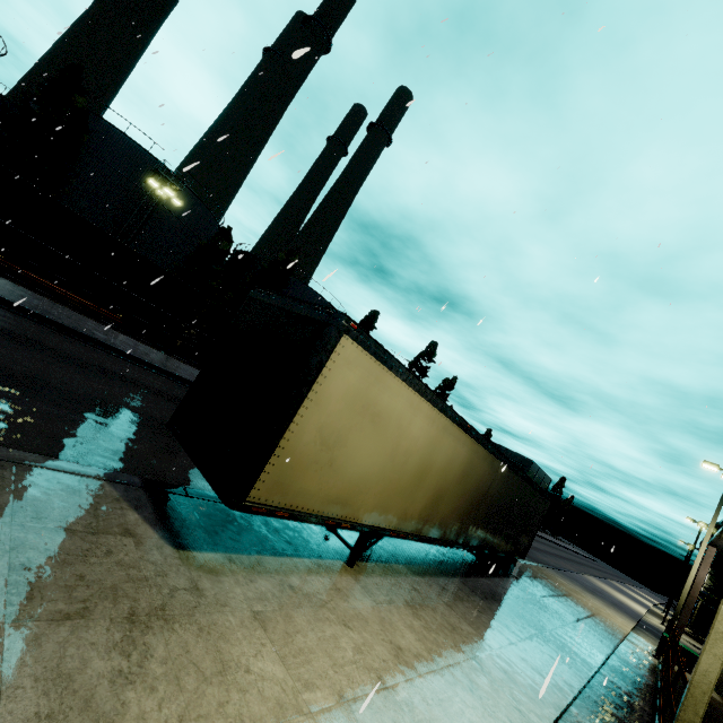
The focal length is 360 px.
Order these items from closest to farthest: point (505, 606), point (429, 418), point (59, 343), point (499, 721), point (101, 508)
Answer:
1. point (101, 508)
2. point (499, 721)
3. point (429, 418)
4. point (505, 606)
5. point (59, 343)

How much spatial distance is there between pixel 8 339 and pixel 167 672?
1054cm

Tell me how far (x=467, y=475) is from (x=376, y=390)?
465 centimetres

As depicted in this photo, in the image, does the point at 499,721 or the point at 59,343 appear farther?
the point at 59,343

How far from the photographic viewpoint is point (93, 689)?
255cm

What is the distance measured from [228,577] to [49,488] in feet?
7.89

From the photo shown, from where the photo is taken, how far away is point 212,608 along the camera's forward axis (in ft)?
12.9

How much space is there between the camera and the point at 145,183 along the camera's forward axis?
3272 centimetres

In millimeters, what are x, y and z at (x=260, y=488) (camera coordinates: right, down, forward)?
(-1308, 1644, 4676)

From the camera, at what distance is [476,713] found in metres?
4.73

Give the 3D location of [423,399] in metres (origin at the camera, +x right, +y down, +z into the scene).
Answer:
(1.13, 0.70, 6.64)

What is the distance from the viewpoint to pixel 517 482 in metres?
11.8

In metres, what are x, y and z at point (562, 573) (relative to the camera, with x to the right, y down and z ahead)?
(14.60, 15.43, 26.33)

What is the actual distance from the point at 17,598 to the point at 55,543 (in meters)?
0.79

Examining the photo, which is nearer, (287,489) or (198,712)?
(198,712)

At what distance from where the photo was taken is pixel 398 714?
3947mm

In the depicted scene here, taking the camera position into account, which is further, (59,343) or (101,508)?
(59,343)

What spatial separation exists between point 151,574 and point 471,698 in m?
4.59

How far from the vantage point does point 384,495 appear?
6688 millimetres

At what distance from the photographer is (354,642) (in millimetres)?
4750

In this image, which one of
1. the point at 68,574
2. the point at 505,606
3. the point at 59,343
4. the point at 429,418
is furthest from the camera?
the point at 59,343

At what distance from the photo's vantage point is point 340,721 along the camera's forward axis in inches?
136

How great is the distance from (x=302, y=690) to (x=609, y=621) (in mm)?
20918
